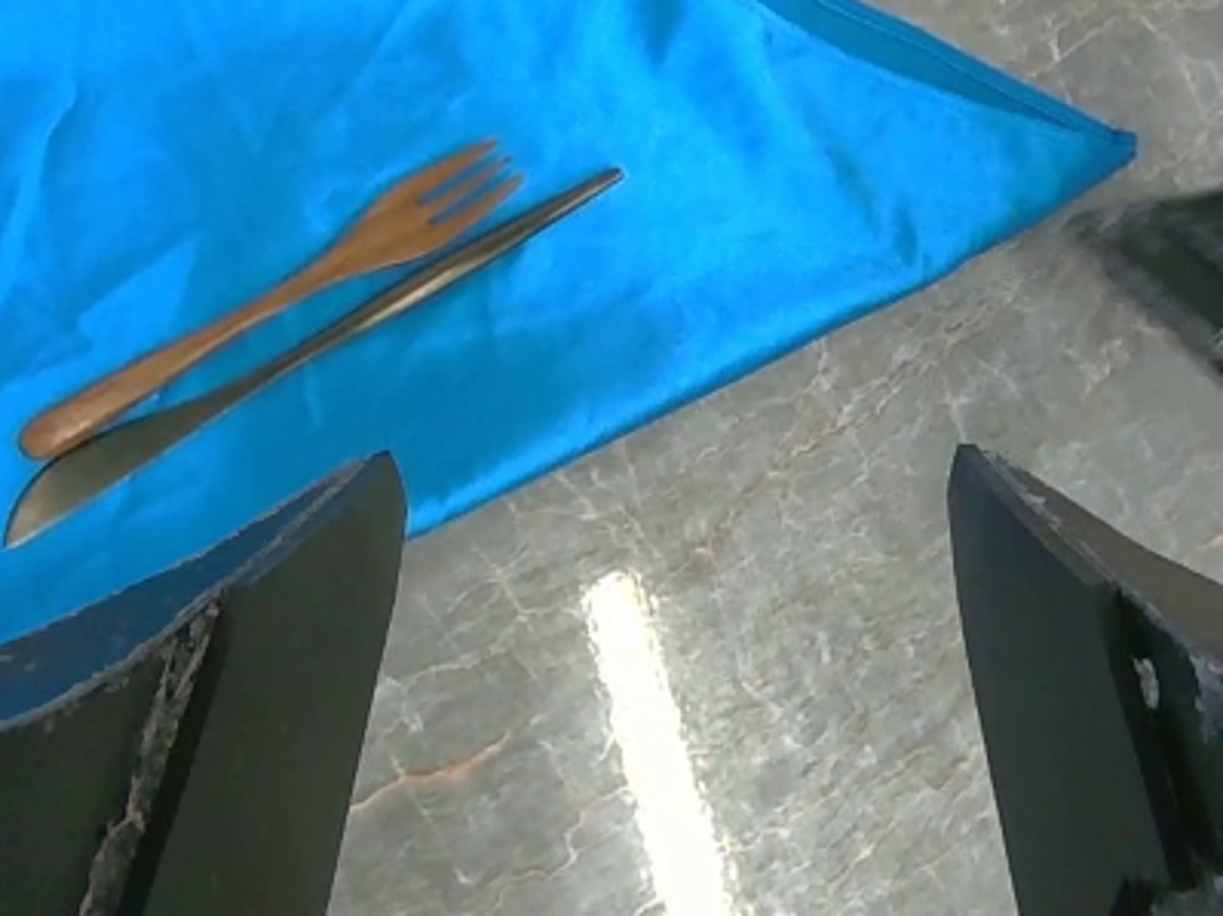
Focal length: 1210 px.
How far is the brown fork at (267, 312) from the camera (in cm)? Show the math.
Actual size ≈ 16.2 cm
Endpoints: (40, 459), (504, 160)
Apparent size = √((504 − 40)² + (459 − 160)²) = 552 px
Distance = focal length × actual size / apparent size = 1210 × 16.2 / 552 = 35.5 cm
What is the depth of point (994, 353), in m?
0.45
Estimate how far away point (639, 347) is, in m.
0.40
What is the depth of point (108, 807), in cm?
7.6
